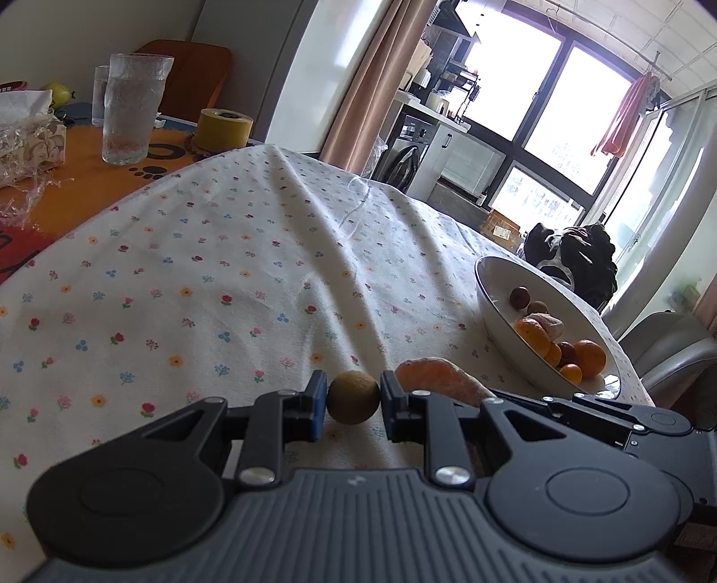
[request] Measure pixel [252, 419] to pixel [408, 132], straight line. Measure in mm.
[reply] 1841
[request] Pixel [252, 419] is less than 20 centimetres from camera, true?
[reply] Yes
